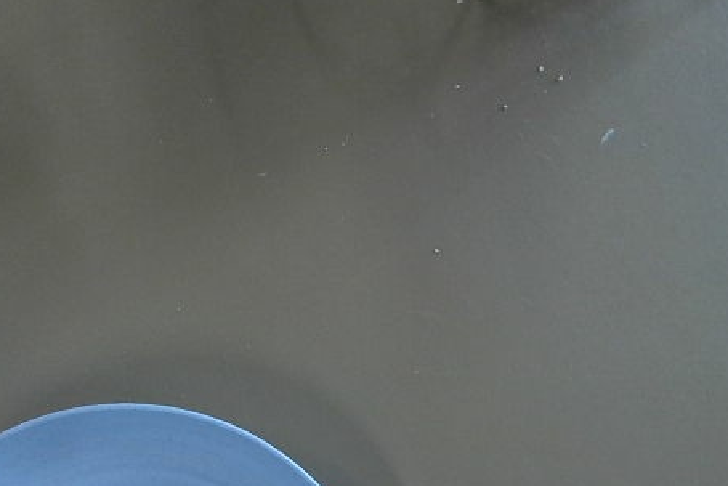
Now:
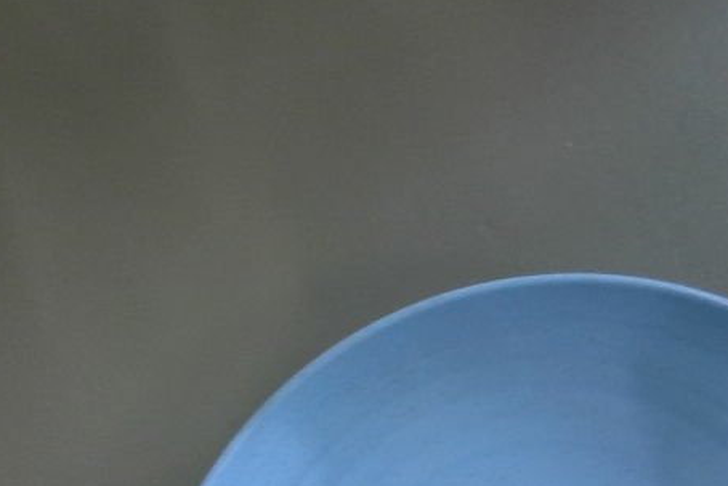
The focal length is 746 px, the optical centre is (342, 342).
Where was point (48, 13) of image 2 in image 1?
out of view
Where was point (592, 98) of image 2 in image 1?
[189, 282]
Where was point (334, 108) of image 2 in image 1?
[20, 282]
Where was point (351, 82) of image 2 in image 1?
[33, 266]
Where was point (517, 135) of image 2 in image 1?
[139, 304]
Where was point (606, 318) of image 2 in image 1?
[163, 430]
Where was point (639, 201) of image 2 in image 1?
[216, 350]
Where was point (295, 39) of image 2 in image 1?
out of view
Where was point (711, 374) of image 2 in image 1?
[235, 467]
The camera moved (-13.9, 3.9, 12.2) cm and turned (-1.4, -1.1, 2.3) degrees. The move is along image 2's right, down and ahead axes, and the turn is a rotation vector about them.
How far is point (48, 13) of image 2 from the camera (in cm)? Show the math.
Match in image 1: out of view, so can't triangulate
Estimated depth ≈ 22.0 cm
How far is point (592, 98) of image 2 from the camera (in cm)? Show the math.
Match in image 1: (189, 282)
Lens distortion: small
Without the rotation = (189, 282) rotated by (1.4, 1.1, -2.3) degrees = (201, 270)
Disparity in x = 201 − 592 = -391 px
Pixels from centre = 201 − 342 = -141 px
Depth = (focal length × move right − pixels from centre × move ahead) / disparity = (746 × (-13.9) − (-141) × 12.2) / (-391) = (-10369.4 − (-1720.2)) / (-391) = -8649.2 / (-391) = 22.1 cm
